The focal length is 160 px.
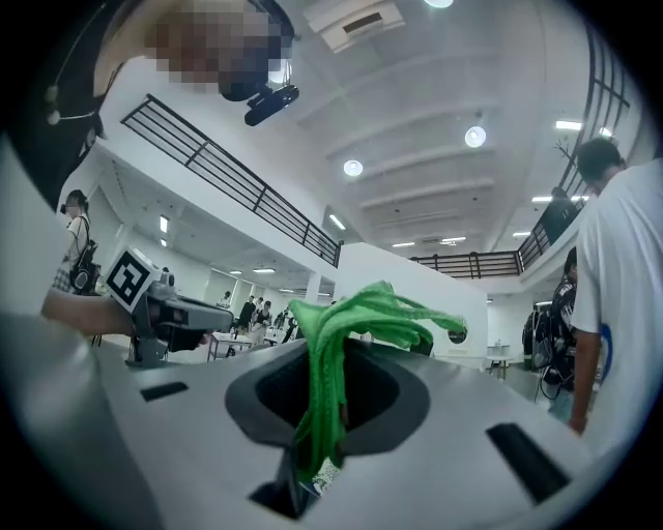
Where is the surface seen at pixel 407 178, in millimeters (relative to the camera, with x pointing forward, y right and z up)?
(4964, 2763, 3073)

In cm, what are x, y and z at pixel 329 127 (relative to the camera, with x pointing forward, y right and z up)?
(371.9, -5.8, 394.5)

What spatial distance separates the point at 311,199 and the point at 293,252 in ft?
6.245

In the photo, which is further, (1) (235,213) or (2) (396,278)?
(2) (396,278)

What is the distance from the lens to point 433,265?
4.986 metres

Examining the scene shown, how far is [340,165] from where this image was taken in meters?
4.916

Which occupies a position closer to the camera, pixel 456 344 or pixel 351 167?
pixel 456 344

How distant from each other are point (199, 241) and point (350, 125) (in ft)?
17.963

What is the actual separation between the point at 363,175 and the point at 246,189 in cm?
415.6

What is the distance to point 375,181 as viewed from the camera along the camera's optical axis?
17.737 feet

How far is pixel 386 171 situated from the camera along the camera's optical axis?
4.894m

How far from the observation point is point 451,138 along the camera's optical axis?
3.162 m

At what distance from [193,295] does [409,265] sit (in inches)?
313.94

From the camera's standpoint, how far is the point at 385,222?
725.2cm

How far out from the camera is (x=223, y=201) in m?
2.229

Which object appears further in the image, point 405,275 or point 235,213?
point 405,275

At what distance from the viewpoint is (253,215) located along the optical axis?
2.700 meters
